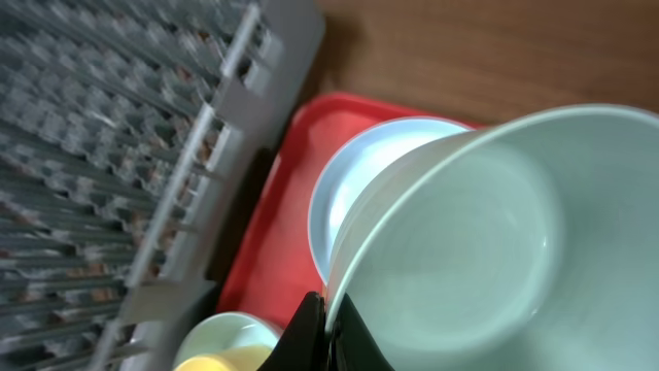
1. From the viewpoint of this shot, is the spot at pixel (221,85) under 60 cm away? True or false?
true
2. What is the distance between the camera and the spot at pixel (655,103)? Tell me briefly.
26.5 cm, roughly.
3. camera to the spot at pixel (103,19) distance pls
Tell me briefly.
42.5 cm.
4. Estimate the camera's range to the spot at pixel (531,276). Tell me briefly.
Looks like 15.0 cm.
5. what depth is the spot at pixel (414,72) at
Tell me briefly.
Close to 33.3 cm.
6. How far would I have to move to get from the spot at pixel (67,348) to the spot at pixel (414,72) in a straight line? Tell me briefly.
About 47.4 cm, straight-line.
